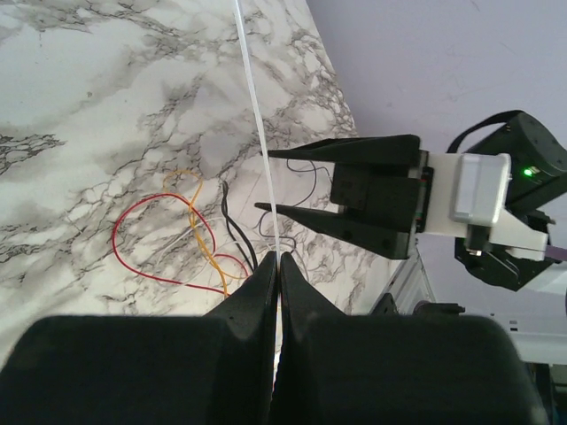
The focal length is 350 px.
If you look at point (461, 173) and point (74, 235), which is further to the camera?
point (74, 235)

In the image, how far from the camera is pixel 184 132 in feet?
1.27

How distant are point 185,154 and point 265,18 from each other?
320mm

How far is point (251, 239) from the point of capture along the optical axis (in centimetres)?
42.8

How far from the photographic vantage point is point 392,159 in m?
0.25

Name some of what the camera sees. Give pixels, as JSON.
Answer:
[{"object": "thin white zip tie", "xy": [258, 115]}]

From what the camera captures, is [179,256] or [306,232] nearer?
[179,256]

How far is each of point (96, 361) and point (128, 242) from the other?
1.008 feet

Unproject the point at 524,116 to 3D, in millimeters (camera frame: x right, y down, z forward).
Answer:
(188, -76, 267)

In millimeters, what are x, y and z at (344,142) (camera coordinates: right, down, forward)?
(50, -58, 282)

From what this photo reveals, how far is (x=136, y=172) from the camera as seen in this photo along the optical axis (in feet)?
1.09

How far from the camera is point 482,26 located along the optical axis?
61.5cm

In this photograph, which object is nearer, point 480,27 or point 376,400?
point 376,400

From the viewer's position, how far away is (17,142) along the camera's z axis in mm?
264

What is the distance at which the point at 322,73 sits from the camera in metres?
0.67

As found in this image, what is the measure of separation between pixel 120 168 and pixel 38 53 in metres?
0.11

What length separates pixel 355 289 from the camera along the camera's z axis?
0.58 meters

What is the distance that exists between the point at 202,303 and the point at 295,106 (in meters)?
0.36
